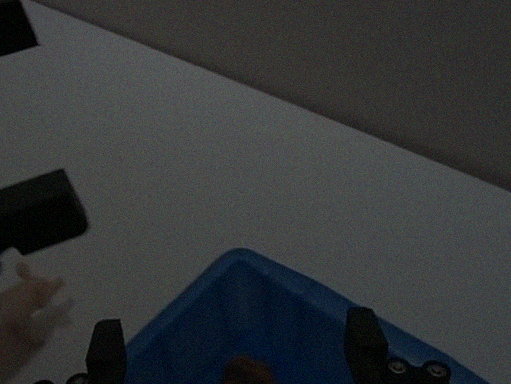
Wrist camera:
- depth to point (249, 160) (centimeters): 48.3
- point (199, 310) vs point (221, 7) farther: point (221, 7)
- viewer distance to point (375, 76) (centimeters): 48.1
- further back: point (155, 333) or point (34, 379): point (34, 379)
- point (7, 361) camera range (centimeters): 32.8
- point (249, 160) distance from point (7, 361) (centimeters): 25.8
